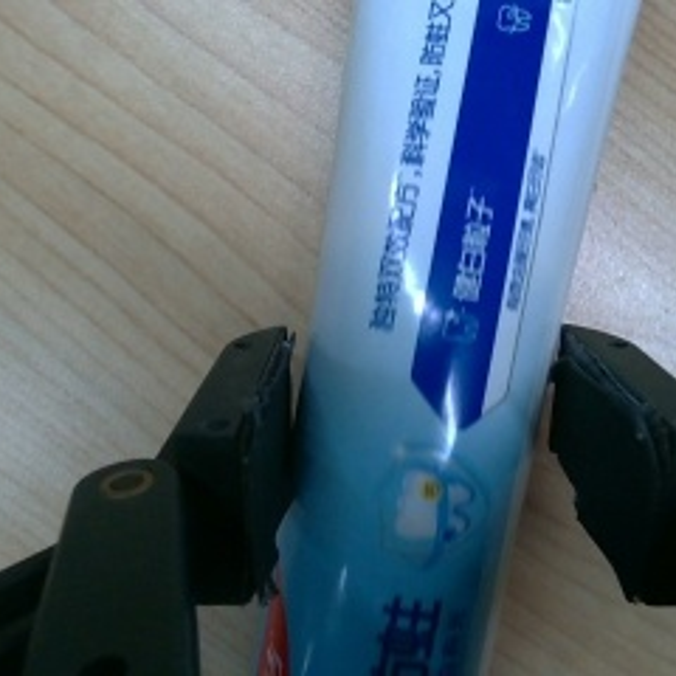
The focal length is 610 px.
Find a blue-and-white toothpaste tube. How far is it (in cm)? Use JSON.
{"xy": [483, 77], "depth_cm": 8.9}
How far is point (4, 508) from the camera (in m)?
0.126
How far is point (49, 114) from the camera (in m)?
0.123
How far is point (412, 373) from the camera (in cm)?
7.8
